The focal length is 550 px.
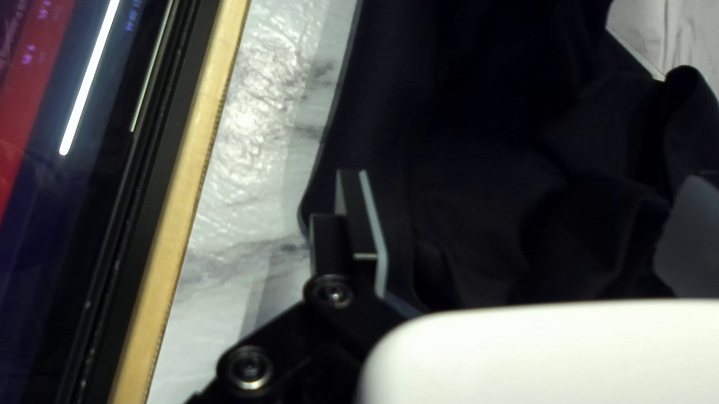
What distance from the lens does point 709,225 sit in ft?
0.476

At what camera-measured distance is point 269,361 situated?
9.6cm

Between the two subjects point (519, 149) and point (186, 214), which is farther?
point (519, 149)

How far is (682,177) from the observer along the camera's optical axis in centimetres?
32.9

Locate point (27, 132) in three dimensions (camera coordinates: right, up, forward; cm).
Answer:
(-9.3, 2.0, 14.5)

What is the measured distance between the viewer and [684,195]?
15.4cm

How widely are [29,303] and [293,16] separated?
13.2 cm

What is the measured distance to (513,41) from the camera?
0.254m

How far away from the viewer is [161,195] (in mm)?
170

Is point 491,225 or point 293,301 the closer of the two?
point 293,301

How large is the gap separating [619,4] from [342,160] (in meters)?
0.269

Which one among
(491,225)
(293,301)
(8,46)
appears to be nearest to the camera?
(8,46)

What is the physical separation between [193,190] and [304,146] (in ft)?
0.154

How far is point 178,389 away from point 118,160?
7.4cm

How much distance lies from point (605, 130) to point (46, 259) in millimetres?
269

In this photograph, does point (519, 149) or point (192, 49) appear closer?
point (192, 49)

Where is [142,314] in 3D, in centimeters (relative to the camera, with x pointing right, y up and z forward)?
(-6.7, -3.5, 16.4)

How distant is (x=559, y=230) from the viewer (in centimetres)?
23.6

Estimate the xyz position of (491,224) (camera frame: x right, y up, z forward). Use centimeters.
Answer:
(5.2, -0.9, 23.2)

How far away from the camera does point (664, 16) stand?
41.4 cm

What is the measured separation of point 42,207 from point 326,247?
0.085 meters

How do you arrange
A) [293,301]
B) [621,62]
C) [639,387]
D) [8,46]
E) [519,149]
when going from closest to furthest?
[639,387] → [8,46] → [293,301] → [519,149] → [621,62]

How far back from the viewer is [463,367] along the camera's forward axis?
0.075 meters
